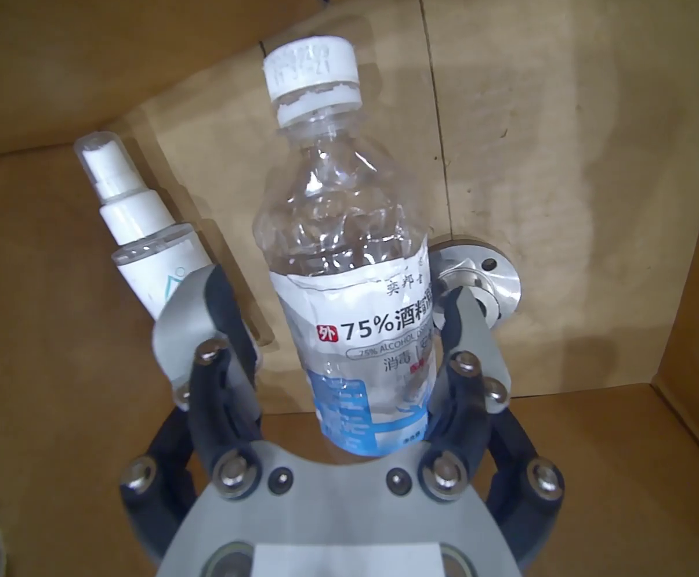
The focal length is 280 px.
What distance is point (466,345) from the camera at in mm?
99 mm
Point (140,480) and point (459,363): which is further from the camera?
point (459,363)
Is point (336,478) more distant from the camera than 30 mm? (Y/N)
Y
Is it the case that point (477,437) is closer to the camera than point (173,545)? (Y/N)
N
